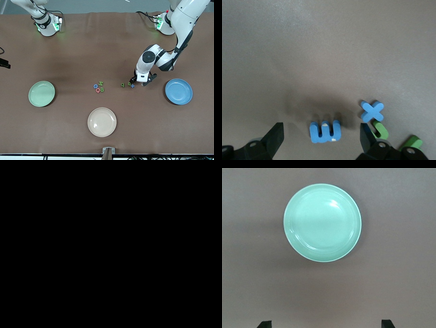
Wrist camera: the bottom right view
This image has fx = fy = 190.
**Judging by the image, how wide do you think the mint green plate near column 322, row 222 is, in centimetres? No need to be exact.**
roughly 20 cm

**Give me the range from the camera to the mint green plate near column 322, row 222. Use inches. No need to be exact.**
roughly 19 in

